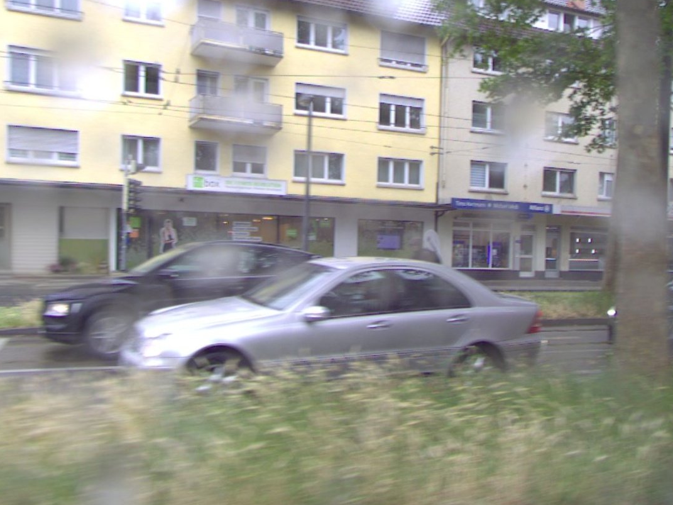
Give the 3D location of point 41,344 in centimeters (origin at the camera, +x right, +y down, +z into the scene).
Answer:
(-399, 120, 836)

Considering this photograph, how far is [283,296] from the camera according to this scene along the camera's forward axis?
6077mm

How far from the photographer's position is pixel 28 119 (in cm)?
2262

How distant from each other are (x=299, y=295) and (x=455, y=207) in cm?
2493

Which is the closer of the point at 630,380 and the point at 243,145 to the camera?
the point at 630,380

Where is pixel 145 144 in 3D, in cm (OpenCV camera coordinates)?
(-756, -411, 2457)

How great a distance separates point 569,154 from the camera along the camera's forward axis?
107 feet

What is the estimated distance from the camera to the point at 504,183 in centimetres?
3098

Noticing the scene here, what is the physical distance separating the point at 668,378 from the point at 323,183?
22395 mm

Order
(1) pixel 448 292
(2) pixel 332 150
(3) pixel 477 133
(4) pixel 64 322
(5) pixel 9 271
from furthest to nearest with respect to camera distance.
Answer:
(3) pixel 477 133 → (2) pixel 332 150 → (5) pixel 9 271 → (4) pixel 64 322 → (1) pixel 448 292

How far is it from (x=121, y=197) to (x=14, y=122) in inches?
220

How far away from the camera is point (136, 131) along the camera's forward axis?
949 inches

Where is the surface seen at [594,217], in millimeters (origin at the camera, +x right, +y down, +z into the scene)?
(13839, -1769, 33258)

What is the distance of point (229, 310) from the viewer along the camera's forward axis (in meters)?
5.74

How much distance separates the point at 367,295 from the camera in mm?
6156

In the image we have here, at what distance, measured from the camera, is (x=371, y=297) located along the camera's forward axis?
6.15 m

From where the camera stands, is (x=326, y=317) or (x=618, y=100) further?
(x=326, y=317)

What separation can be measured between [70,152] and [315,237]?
13.1 m

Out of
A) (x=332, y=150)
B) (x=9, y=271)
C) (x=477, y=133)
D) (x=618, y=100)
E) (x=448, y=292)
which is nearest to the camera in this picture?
(x=618, y=100)

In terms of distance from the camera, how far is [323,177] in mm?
27251

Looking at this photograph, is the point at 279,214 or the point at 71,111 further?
the point at 279,214

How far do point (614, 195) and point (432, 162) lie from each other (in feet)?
80.7

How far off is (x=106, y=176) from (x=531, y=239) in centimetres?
2066
